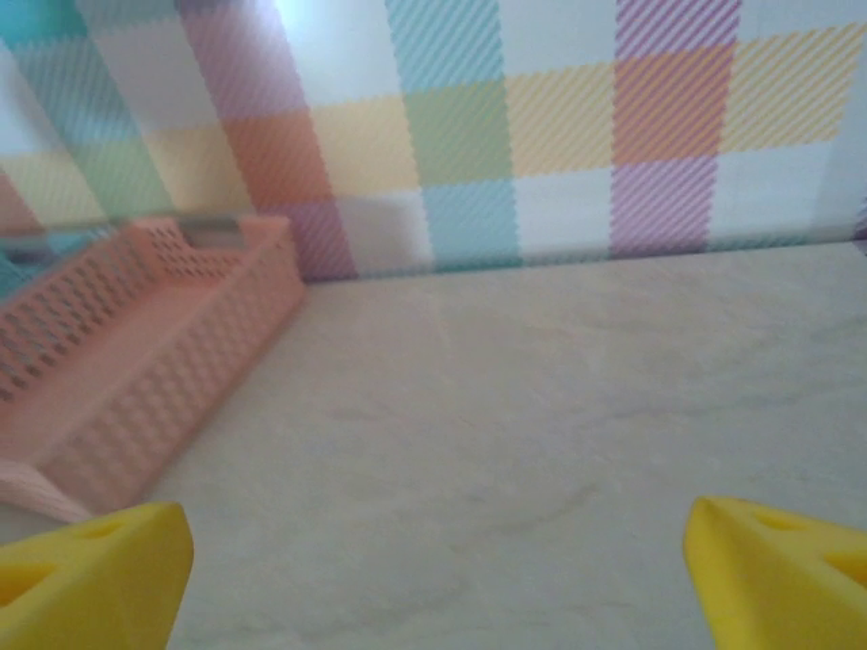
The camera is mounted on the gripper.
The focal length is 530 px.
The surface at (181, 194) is 9.7 cm above the work surface.
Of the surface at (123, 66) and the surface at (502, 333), the surface at (123, 66) is higher.
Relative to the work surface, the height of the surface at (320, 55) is 20.1 cm.
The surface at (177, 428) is 1.8 cm above the work surface.
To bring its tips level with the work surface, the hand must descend 19.6 cm.
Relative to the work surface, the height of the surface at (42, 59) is 23.6 cm.
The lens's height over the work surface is 27.9 cm.
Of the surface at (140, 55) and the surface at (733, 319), the surface at (733, 319) is lower.
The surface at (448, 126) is 12.8 cm above the work surface.
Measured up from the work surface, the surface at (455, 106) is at 14.5 cm.
